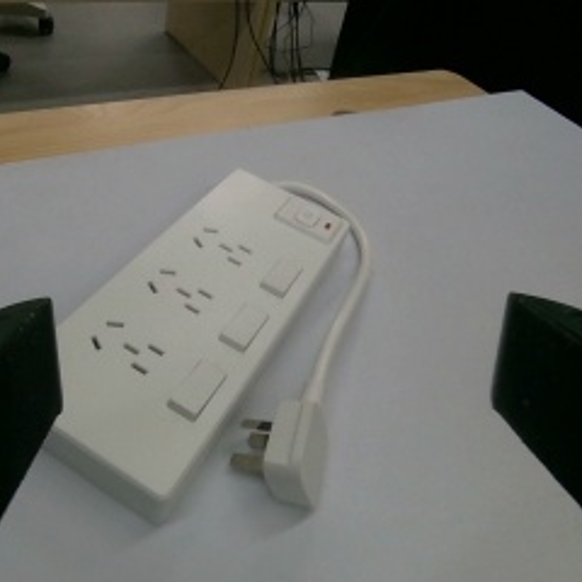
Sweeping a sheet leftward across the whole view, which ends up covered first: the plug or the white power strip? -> the plug
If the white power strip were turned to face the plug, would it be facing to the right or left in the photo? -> right
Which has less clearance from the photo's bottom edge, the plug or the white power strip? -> the plug
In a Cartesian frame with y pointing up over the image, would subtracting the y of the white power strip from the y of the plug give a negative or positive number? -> negative
